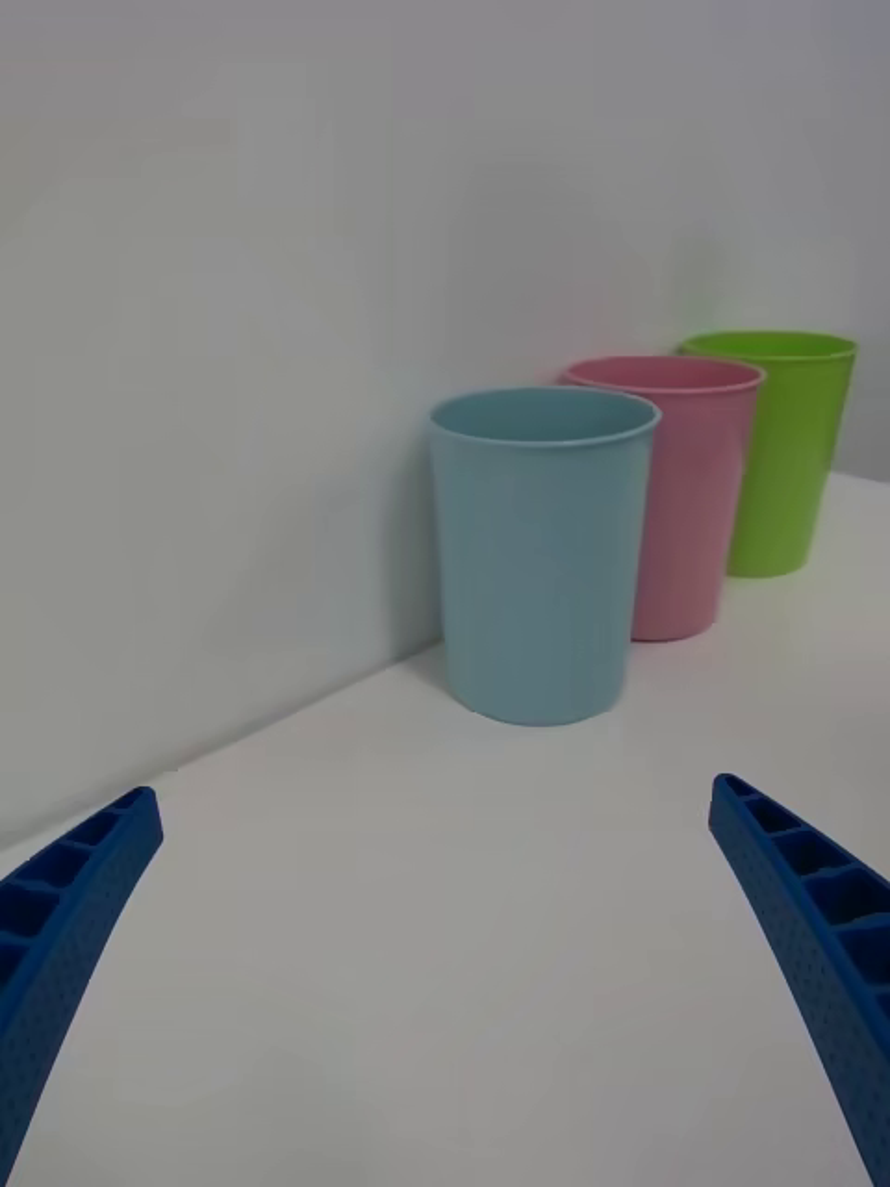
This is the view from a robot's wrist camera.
estimated width of the light blue bin at (x=540, y=551): 14.5 centimeters
true length of the light blue bin at (x=540, y=551): 26.8 centimeters
closer one (the pink bin at (x=677, y=494), the light blue bin at (x=540, y=551)): the light blue bin
